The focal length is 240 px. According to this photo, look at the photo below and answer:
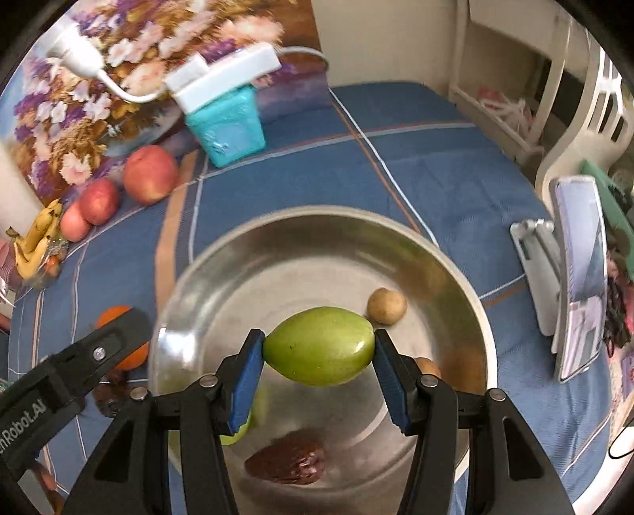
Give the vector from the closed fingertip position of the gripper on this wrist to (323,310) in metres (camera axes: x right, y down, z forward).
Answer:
(0.002, -0.019, -0.019)

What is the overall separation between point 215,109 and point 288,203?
13.3 centimetres

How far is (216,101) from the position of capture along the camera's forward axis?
0.629 ft

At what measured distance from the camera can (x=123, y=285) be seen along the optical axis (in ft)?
0.672

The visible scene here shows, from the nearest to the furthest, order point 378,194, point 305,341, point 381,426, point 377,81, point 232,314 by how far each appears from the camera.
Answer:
1. point 305,341
2. point 381,426
3. point 232,314
4. point 378,194
5. point 377,81

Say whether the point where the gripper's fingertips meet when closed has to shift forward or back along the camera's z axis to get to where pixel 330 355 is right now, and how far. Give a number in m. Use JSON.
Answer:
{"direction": "back", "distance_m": 0.033}

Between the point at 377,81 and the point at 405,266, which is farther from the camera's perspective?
the point at 377,81

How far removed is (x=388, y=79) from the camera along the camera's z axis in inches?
12.57

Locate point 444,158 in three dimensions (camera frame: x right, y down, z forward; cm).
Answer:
(14.2, -12.5, 22.0)

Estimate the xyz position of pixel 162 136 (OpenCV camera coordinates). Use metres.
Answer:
(-0.223, -0.198, 0.260)

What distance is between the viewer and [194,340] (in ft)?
0.544

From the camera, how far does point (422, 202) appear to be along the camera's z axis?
0.198m

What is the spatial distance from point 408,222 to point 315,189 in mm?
90

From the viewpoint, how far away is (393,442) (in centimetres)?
12.6

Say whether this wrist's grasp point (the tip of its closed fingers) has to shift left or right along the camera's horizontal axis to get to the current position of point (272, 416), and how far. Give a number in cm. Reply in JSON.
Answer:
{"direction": "left", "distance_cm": 3.1}

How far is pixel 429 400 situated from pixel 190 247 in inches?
8.54

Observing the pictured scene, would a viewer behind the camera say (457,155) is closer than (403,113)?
Yes

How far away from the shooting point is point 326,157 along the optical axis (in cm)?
23.8

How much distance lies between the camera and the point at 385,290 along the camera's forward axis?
151mm

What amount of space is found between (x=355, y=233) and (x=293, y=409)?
5.10 inches

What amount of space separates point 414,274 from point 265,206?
0.141 meters

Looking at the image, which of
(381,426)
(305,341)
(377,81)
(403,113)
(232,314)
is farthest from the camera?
(377,81)

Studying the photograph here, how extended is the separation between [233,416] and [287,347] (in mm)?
42

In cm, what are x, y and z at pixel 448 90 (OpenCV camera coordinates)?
(25.8, -35.4, 32.2)

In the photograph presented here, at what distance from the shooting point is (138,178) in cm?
21.2

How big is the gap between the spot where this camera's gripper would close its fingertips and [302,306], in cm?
4.9

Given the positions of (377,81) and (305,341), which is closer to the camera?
(305,341)
